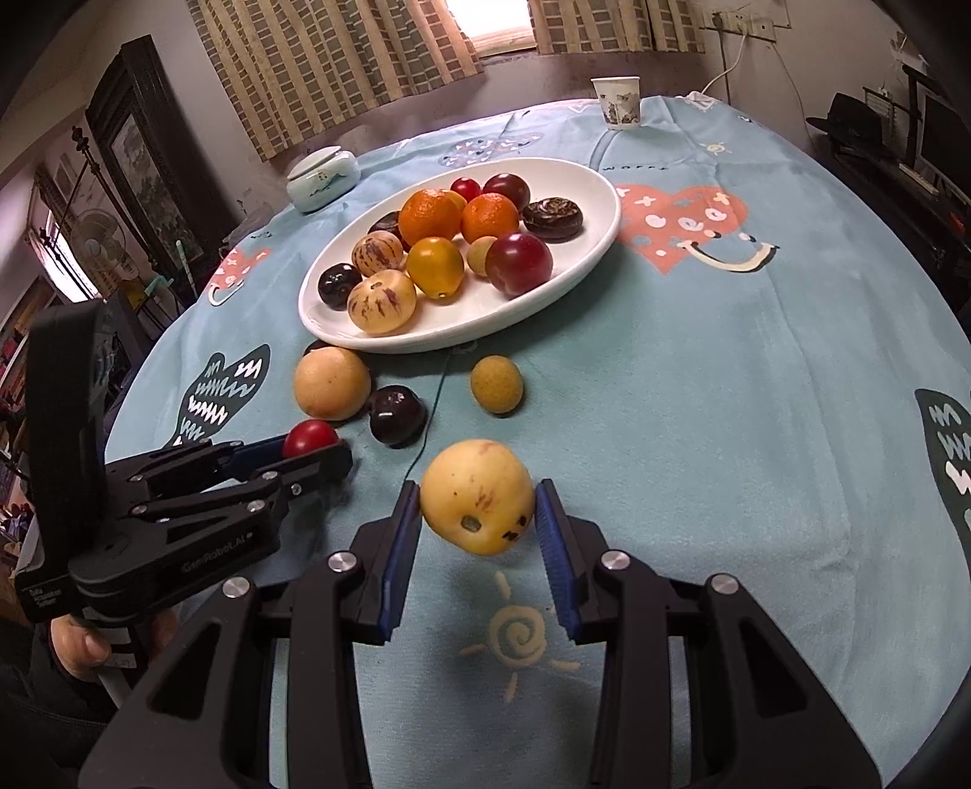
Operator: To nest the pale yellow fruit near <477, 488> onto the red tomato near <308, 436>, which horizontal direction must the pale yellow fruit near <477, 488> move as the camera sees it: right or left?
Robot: left
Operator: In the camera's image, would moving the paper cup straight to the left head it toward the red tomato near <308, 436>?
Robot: yes
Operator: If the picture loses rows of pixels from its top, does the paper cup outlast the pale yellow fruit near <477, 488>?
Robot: no
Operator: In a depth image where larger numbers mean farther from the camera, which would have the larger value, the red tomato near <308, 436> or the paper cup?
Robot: the paper cup
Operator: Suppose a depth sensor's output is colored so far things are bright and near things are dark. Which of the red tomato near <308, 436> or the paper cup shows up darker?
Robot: the red tomato
